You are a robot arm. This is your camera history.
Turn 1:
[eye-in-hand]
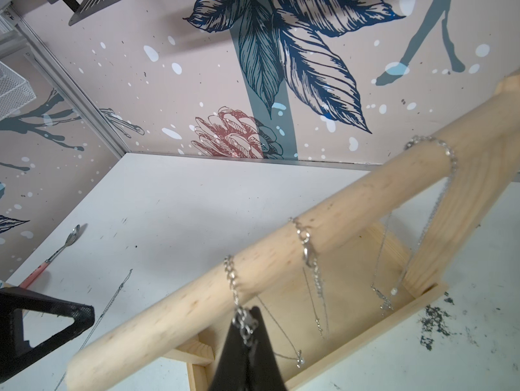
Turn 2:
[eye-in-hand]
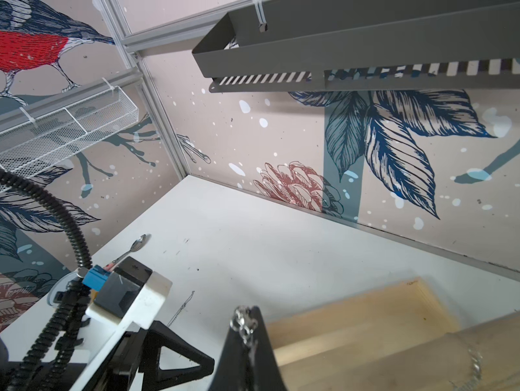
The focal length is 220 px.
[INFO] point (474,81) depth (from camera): 20.3cm
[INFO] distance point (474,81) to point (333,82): 12.0cm
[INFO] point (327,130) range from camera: 46.8cm
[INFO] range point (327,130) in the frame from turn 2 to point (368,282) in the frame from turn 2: 29.0cm
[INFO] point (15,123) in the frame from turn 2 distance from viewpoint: 42.3cm
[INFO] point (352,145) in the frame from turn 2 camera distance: 46.0cm
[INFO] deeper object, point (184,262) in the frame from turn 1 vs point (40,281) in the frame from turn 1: Point (40,281) in the frame from turn 1
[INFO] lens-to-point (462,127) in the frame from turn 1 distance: 10.2cm
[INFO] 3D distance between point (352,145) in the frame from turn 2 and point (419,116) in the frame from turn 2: 11.6cm
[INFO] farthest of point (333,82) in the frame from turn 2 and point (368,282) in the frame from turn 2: Point (368,282) in the frame from turn 2
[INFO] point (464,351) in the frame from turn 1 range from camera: 24.3cm
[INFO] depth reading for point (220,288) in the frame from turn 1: 8.8cm
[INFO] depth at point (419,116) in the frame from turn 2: 37.3cm
